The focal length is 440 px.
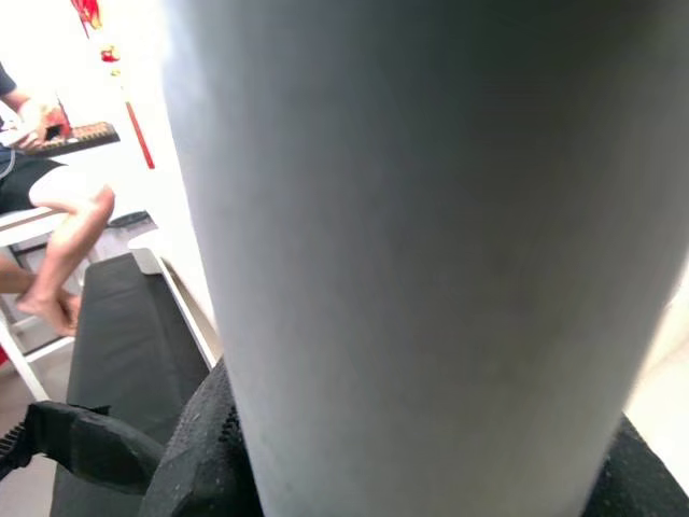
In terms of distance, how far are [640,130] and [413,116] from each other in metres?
0.022

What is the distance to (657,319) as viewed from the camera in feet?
0.179

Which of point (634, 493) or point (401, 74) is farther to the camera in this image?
point (634, 493)

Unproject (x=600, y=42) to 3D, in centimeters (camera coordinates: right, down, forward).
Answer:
(2.2, -1.8, 3.8)

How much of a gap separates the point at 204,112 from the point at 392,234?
2.5 cm

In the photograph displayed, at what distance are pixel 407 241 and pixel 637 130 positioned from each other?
0.024 meters

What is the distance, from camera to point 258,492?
67mm

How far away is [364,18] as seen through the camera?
3.8cm

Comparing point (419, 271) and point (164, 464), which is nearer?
point (419, 271)

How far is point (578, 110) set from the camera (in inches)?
1.56

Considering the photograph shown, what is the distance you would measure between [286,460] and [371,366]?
23 mm

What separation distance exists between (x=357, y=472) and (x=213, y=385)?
0.031 meters

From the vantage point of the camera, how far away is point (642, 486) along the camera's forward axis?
2.46 inches

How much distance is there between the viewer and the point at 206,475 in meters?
0.063

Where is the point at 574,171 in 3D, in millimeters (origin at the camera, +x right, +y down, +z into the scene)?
(22, -8, 41)

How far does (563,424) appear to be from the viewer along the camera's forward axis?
56mm

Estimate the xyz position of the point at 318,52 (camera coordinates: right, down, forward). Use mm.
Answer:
(-2, -19, 40)

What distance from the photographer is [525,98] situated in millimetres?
39

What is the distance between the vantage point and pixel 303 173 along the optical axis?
0.146 feet

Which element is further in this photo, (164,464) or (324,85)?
(164,464)
